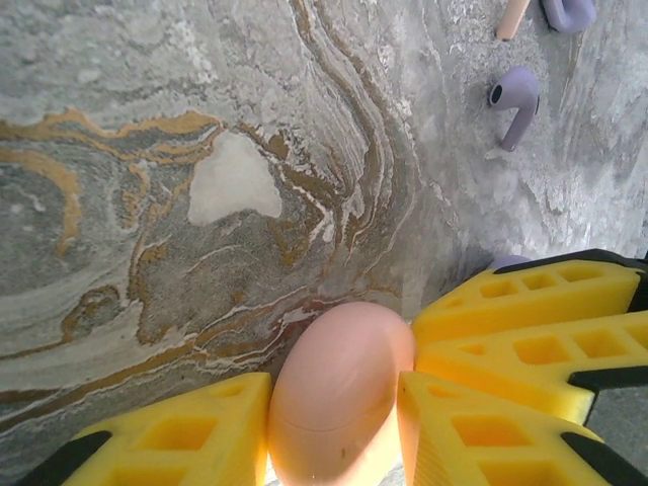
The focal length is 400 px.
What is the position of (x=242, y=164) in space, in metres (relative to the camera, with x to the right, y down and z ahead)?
(-0.017, -0.016, 0.079)

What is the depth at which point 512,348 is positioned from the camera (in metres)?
0.091

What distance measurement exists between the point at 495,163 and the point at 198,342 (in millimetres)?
133

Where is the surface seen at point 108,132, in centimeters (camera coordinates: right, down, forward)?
(-3.4, -1.7, 6.1)

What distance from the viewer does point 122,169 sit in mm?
63

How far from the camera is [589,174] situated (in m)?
0.266

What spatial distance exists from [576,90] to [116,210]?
9.24 inches

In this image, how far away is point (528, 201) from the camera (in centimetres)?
19.4

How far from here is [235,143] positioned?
0.077m

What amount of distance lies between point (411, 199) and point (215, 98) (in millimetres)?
70

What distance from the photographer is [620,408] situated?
0.073m

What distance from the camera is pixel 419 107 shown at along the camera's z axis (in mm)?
116

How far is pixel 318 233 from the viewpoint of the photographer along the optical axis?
3.84 inches

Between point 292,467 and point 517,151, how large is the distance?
0.155 meters

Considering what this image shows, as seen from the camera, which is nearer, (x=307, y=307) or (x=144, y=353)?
(x=144, y=353)

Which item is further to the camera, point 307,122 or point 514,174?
point 514,174

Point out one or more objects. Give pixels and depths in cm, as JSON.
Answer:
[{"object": "purple earbud", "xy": [514, 101], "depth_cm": 14.0}, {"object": "salmon-pink charging case", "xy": [339, 390], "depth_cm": 8.1}, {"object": "pale pink stem", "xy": [511, 18], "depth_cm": 13.1}]

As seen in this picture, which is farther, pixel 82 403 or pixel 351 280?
pixel 351 280
